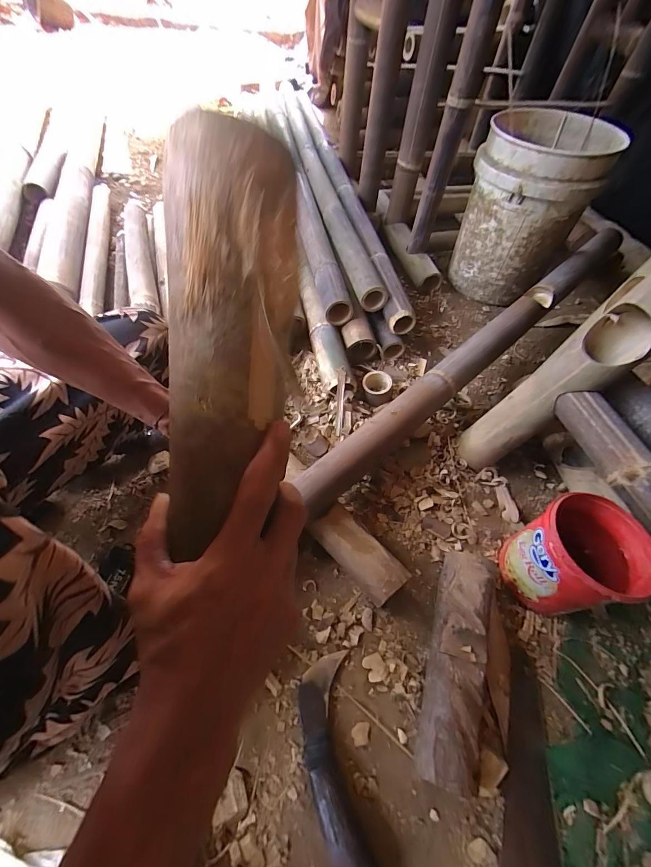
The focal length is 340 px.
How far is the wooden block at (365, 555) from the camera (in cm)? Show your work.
Edge pixels: (325, 515), (396, 593)
Physical size: about 16.8 cm
Size in pixels = sqrt((396 - 325)^2 + (593 - 515)^2) = 105 px
Distance from the camera = focal length * physical size / size in pixels = 340 * 16.8 / 105 = 54.4 cm
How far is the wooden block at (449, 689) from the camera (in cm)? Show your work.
Edge pixels: (467, 551), (447, 792)
Physical size: about 33.5 cm
Size in pixels = sqrt((467 - 447)^2 + (792 - 551)^2) = 242 px
Distance from the camera = focal length * physical size / size in pixels = 340 * 33.5 / 242 = 47.1 cm
